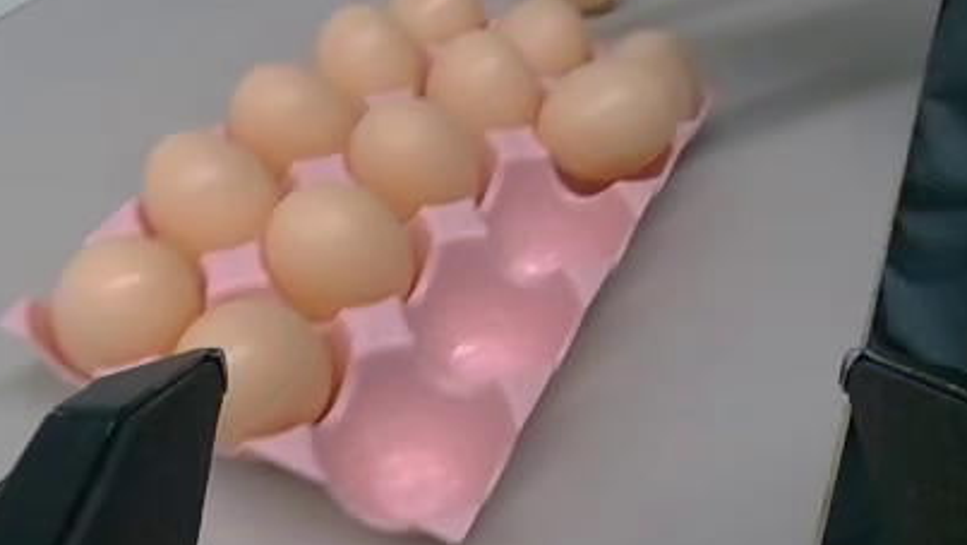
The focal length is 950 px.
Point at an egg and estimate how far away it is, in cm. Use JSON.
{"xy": [128, 291], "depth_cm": 23.7}
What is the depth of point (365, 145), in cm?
27.9
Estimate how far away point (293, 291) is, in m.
0.25
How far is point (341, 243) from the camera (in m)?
0.25
